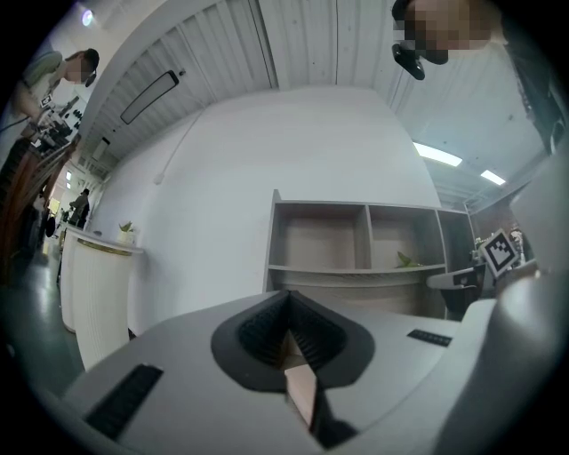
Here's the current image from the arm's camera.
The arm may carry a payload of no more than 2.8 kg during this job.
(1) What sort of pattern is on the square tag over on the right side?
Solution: Black and white blocks
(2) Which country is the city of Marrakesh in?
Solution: Marrakesh is in Morocco.
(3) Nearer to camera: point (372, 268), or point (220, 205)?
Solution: point (372, 268)
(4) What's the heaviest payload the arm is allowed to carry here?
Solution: 2.8 kg
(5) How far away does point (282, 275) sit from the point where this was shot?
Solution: ~47.6 centimetres
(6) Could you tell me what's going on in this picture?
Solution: A wide fisheye view from a gripper shows an indoor space with an empty-looking shelf unit, a large plain wall, a ribbed ceiling and a couple of people near the edges.
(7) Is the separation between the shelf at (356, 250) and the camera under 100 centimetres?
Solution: yes
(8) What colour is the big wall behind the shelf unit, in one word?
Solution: White
